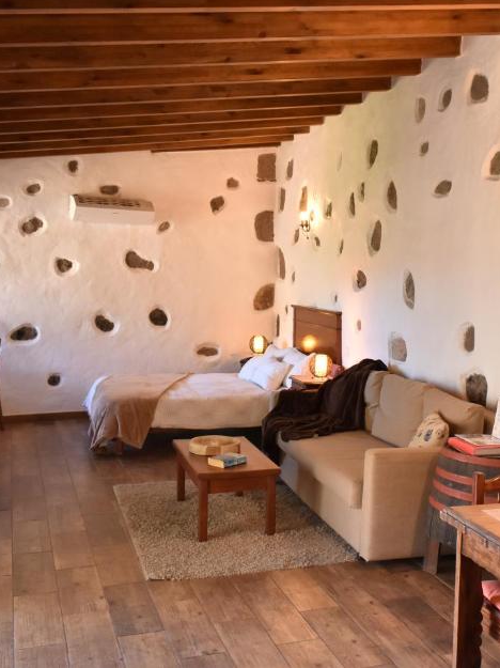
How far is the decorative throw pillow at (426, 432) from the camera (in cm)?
453.1
